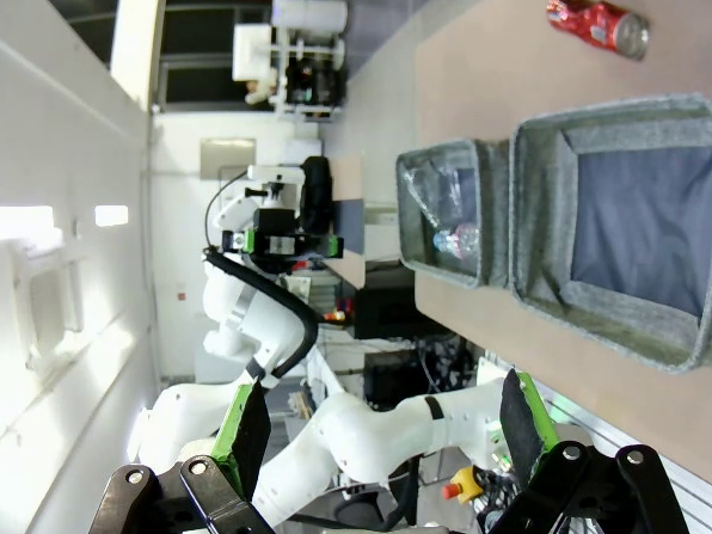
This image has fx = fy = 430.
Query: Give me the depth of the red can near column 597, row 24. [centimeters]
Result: approx. 35.6 cm
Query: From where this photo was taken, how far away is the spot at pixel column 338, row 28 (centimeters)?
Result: approx. 387.3 cm
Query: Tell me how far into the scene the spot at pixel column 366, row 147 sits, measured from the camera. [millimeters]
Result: approx. 3878 mm
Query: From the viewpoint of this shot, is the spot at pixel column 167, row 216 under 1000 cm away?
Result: yep
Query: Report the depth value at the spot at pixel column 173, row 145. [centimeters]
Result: approx. 516.2 cm
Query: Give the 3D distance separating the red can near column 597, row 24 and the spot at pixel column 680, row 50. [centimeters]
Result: approx. 9.3 cm
